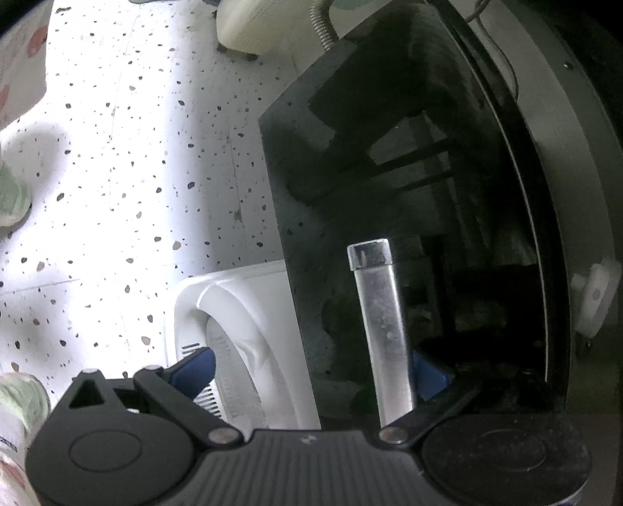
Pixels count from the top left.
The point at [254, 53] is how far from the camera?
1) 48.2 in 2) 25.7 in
2
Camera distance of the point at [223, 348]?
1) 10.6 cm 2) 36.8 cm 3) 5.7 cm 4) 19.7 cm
2
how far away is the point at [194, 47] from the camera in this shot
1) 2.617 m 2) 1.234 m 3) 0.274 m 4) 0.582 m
4
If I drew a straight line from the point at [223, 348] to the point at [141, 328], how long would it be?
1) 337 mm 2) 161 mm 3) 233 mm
3
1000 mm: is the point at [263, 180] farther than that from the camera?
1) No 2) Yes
1
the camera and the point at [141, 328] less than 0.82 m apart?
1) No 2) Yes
2
